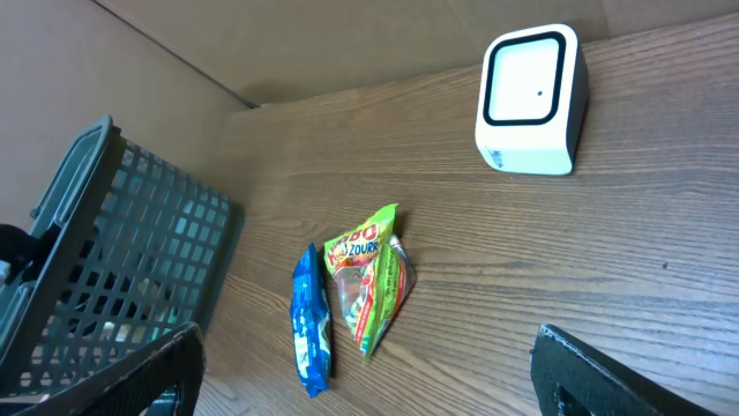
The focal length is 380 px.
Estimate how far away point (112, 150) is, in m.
0.549
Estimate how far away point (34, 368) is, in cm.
48.3
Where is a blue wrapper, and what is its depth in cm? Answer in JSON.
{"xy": [308, 305], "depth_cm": 48.4}
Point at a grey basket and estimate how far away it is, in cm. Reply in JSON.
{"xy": [129, 281], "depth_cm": 57.5}
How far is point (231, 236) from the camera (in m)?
0.719
